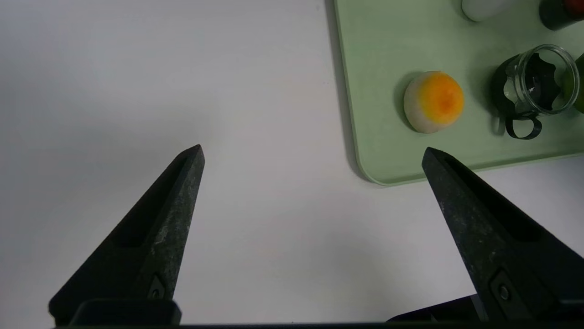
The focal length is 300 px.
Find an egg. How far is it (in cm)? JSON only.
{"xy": [432, 97], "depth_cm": 29.9}
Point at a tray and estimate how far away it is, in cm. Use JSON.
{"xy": [406, 37], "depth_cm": 33.2}
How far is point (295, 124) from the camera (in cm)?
30.2
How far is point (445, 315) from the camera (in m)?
0.329
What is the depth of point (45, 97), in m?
0.256
